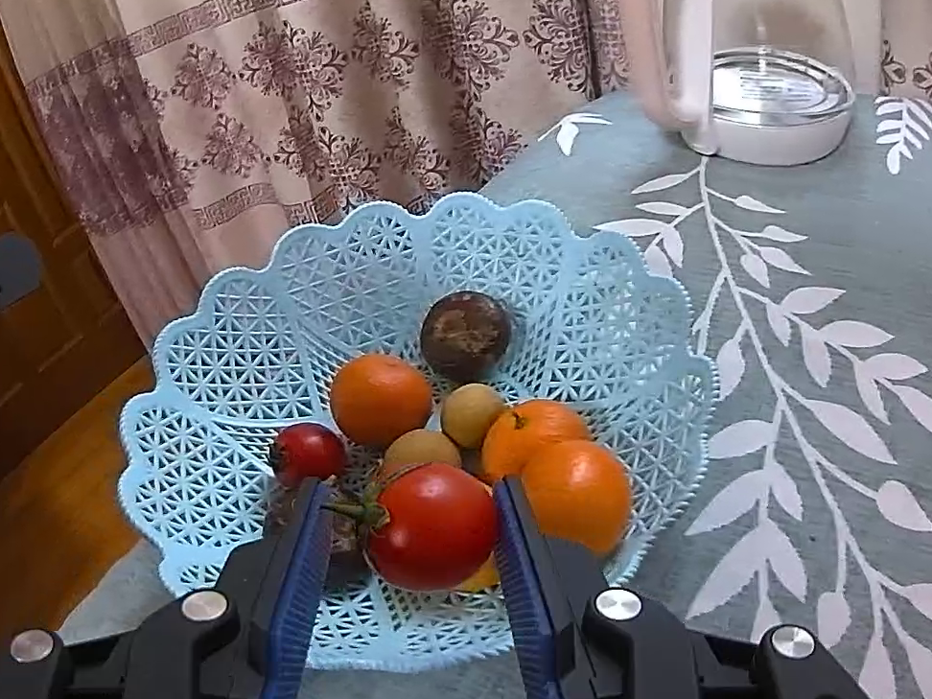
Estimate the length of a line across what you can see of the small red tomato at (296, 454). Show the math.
Actual span ≈ 2.9 cm
Opposite edges: (270, 461), (342, 443)
Apparent span = √((342 - 270)² + (461 - 443)²) = 74 px
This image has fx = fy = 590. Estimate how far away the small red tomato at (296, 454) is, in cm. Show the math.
Distance from the camera = focal length × actual span / apparent span = 590 × 2.9 / 74 = 23.1 cm
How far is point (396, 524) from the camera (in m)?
0.11
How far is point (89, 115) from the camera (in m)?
1.14
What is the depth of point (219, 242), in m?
1.22
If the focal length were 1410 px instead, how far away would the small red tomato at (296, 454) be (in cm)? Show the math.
Distance from the camera = focal length × actual span / apparent span = 1410 × 2.9 / 74 = 55.3 cm
